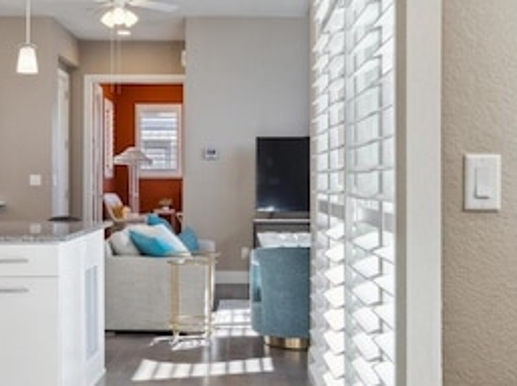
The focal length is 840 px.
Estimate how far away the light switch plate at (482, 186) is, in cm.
172.3
